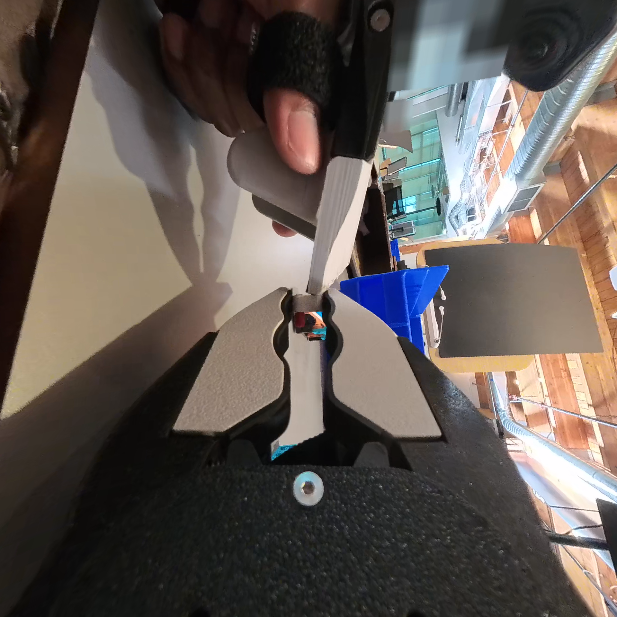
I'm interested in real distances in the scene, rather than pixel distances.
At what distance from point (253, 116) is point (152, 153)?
5.1 centimetres

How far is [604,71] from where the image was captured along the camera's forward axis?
229.8cm

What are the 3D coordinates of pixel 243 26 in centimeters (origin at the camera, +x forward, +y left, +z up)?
(11.1, 2.8, 12.1)

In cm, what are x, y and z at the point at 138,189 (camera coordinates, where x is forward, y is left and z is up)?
(11.3, 7.4, 5.2)

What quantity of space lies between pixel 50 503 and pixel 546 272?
3.048 ft

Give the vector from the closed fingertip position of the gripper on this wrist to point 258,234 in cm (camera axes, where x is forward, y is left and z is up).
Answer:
(6.1, 3.9, 5.0)

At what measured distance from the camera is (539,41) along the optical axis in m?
0.113

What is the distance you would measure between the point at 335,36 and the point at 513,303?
0.757 metres

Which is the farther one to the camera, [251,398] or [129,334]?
[129,334]

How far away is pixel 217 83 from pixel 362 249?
0.591 meters

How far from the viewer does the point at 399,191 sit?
394.5 centimetres

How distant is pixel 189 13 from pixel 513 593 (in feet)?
0.687

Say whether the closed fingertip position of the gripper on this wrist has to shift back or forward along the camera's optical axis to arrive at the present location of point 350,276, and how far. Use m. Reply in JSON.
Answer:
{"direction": "forward", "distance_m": 0.395}

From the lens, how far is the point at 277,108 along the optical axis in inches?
3.56

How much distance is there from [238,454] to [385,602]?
0.115 feet

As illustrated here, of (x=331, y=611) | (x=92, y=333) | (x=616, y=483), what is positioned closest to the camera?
(x=331, y=611)

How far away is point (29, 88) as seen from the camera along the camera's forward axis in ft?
0.290

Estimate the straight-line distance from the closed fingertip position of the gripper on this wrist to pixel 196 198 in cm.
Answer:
8.2

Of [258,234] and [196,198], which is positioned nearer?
[196,198]

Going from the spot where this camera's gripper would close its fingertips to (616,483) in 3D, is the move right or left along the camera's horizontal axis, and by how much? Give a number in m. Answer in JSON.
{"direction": "right", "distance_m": 3.049}

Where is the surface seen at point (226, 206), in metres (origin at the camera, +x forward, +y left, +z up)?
(0.170, 0.054, 0.067)

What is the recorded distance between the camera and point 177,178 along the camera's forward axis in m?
0.134

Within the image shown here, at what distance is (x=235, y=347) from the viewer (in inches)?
3.48

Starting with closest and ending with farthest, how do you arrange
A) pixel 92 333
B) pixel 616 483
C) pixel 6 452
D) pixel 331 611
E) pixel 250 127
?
pixel 331 611 < pixel 6 452 < pixel 92 333 < pixel 250 127 < pixel 616 483

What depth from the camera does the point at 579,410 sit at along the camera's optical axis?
4.240m

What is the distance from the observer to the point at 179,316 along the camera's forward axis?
12.5cm

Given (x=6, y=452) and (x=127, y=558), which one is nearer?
(x=127, y=558)
